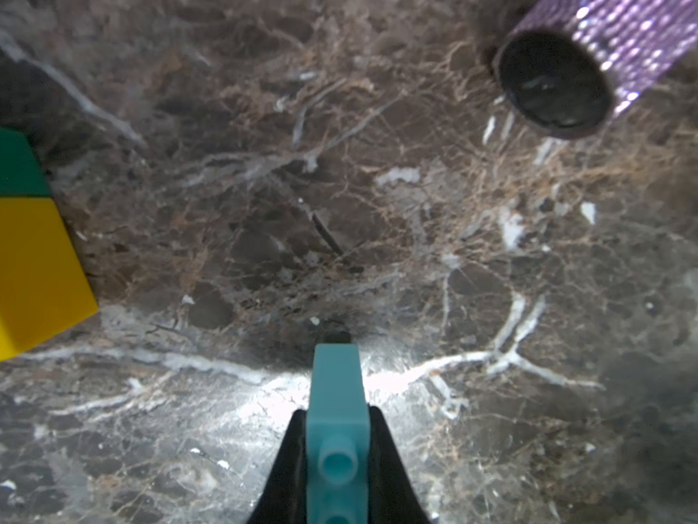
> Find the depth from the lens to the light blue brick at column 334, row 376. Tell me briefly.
About 9.2 centimetres from the camera.
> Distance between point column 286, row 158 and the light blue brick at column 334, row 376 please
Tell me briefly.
Around 6.9 centimetres.
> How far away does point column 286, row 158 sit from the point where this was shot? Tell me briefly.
About 9.9 centimetres.
